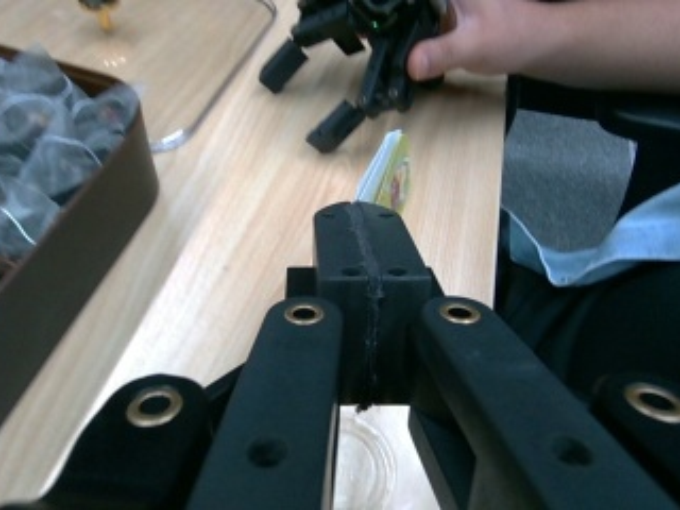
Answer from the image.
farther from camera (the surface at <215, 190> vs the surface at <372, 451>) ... The surface at <215, 190>.
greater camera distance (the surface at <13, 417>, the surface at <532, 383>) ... The surface at <13, 417>.
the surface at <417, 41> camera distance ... 308 millimeters.
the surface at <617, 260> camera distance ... 300 millimeters.
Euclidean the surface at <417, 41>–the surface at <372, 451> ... 255 millimeters.
